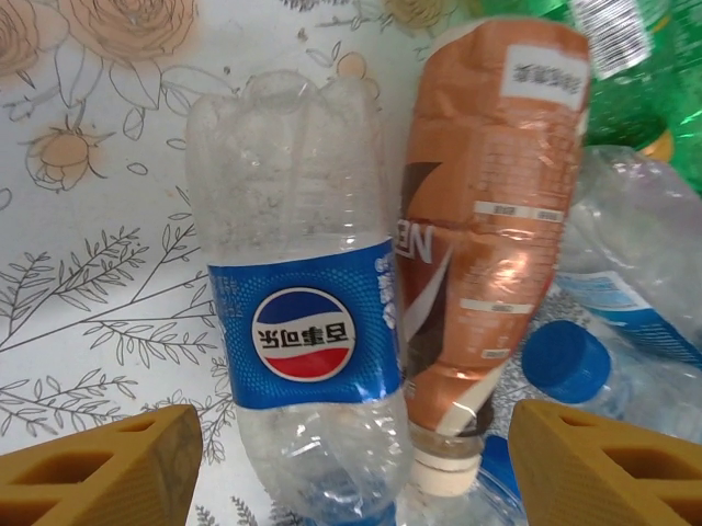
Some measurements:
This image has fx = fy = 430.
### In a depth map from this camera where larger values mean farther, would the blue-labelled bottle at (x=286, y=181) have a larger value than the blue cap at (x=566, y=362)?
no

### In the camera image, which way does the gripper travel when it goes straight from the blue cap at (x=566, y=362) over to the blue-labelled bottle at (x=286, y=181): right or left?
left

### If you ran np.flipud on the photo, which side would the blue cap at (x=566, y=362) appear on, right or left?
right

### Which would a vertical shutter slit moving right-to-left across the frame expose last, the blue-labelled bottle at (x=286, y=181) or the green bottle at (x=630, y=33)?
the blue-labelled bottle

